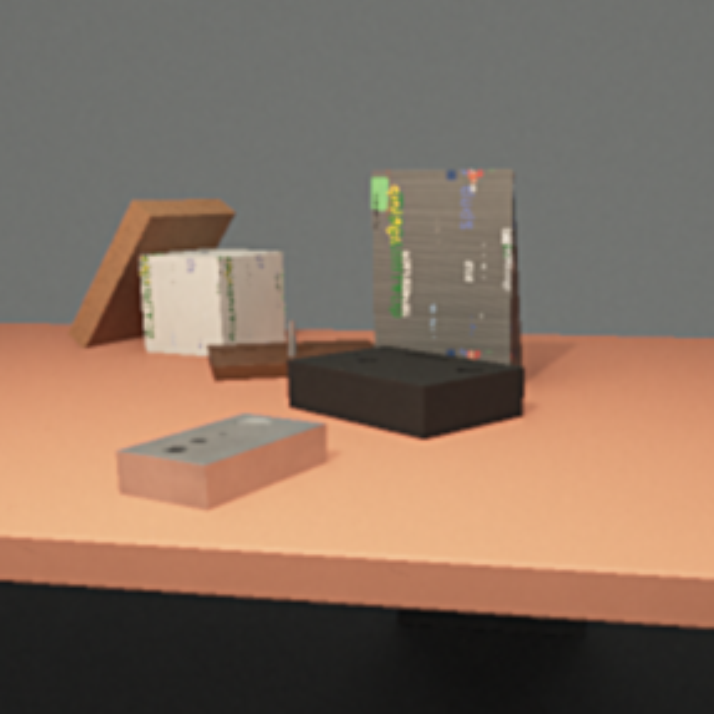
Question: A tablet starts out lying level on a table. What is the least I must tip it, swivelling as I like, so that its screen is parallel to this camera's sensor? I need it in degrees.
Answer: Approximately 81°.

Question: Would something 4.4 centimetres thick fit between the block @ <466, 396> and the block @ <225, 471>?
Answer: Yes.

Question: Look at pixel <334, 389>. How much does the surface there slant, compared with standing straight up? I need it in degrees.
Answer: Approximately 0°.

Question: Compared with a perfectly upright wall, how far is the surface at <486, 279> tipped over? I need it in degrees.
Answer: Approximately 0°.

